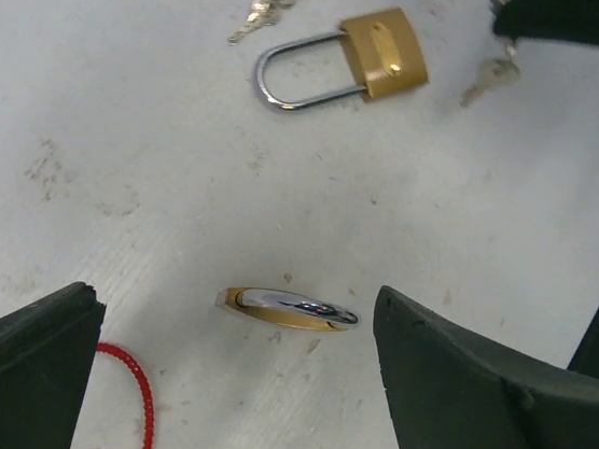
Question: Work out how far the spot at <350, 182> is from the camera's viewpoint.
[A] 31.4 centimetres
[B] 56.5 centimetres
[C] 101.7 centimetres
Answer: [A] 31.4 centimetres

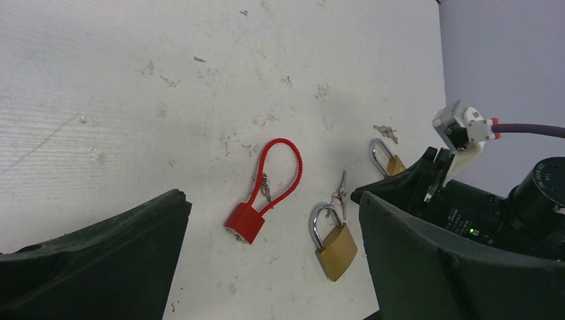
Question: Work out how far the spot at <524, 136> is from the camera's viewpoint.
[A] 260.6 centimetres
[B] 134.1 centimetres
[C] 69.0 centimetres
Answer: [C] 69.0 centimetres

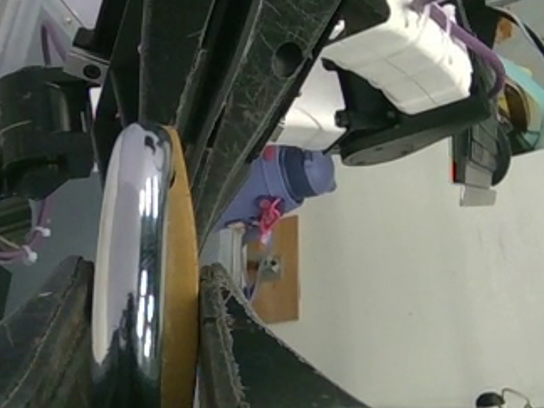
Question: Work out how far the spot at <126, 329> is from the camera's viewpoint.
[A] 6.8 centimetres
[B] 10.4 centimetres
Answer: [B] 10.4 centimetres

